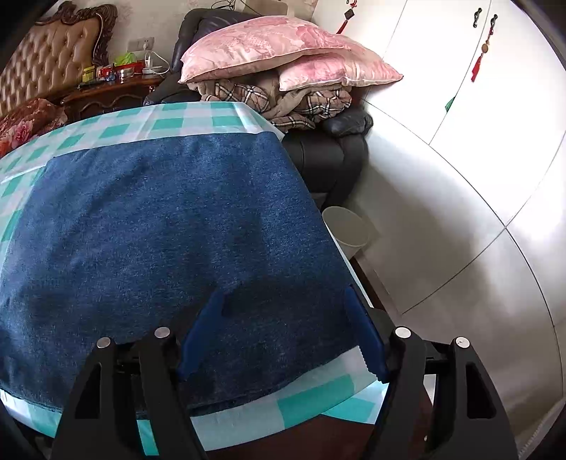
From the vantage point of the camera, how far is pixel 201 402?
7.4 cm

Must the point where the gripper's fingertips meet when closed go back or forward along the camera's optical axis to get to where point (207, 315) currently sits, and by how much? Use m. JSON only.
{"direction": "back", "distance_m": 0.040}

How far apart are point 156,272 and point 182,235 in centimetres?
3.2

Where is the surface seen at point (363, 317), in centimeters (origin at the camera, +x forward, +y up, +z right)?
(8.9, -3.7, 3.6)

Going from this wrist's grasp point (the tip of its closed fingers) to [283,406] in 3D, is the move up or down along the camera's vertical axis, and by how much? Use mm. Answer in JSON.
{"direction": "down", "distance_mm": 72}

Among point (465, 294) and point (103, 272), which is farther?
point (465, 294)

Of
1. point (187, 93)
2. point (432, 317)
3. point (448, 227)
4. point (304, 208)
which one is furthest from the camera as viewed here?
point (432, 317)

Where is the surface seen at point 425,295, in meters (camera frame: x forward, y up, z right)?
(0.703, -0.238, 0.553)

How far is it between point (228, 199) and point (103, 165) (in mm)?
142

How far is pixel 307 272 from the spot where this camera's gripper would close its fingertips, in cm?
1.9

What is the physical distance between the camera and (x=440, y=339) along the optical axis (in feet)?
2.046

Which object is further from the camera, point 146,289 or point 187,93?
point 187,93

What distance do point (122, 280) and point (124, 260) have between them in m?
0.014

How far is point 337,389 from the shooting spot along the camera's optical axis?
0.397 feet

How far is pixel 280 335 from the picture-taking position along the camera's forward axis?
0.342 ft

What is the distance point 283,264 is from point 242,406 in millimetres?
96

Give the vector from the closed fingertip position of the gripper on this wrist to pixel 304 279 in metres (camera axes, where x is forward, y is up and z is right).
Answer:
(0.001, 0.010, 0.011)

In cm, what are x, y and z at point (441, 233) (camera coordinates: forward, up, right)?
(62.6, 0.7, 55.4)

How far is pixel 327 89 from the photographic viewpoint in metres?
0.659

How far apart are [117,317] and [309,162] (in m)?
0.742

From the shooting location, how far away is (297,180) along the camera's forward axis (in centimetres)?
18.1

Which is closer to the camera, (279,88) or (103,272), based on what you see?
(103,272)

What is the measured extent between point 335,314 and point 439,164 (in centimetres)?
75.2

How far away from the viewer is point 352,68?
0.592 metres

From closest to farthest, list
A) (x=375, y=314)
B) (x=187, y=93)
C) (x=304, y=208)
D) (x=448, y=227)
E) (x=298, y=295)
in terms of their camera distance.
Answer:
1. (x=375, y=314)
2. (x=298, y=295)
3. (x=304, y=208)
4. (x=187, y=93)
5. (x=448, y=227)

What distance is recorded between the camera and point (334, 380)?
125 mm

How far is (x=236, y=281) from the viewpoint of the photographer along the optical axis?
0.411 feet
